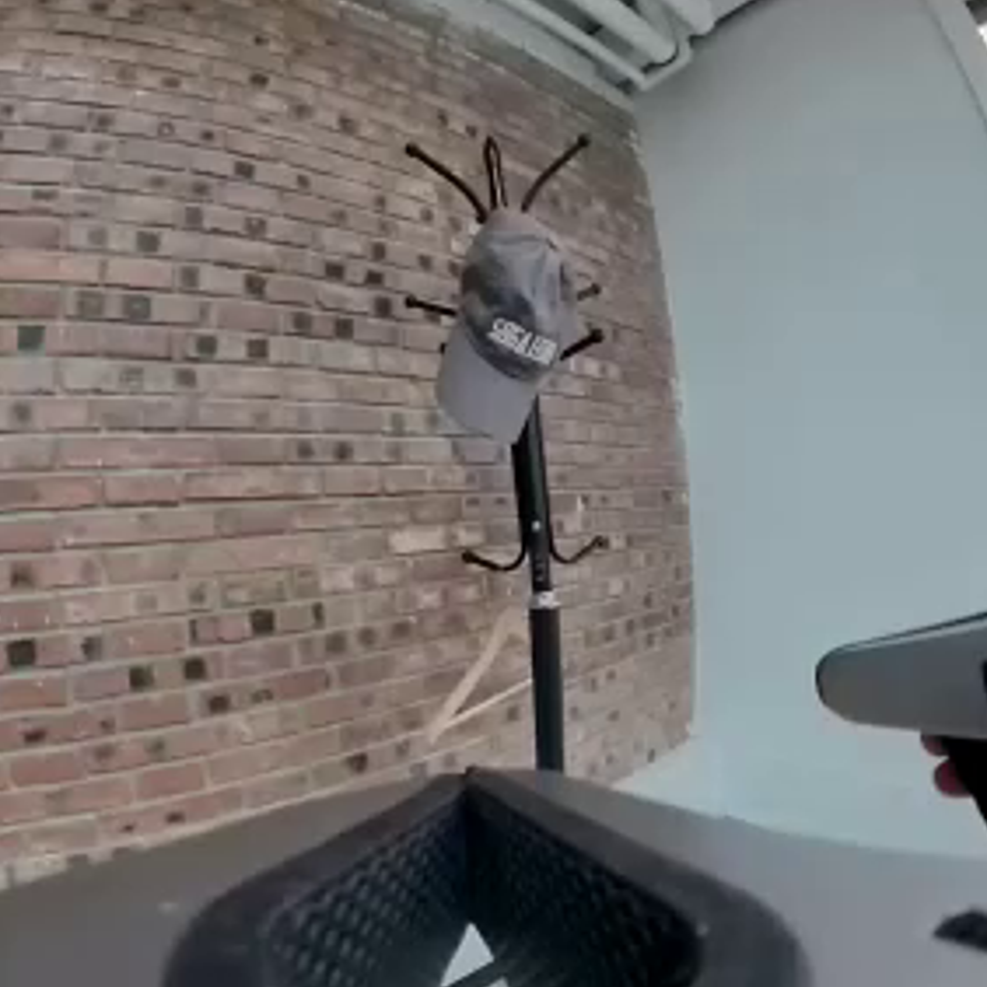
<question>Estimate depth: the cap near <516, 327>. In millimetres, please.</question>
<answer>I'd estimate 574 mm.</answer>
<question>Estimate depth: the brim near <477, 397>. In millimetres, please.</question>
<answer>I'd estimate 614 mm.</answer>
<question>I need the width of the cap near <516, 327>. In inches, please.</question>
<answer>I'd say 5.3 in.</answer>
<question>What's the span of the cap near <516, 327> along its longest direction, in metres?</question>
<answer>Roughly 0.254 m.</answer>
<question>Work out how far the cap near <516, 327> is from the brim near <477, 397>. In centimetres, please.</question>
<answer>Around 9.3 cm, point to point.</answer>
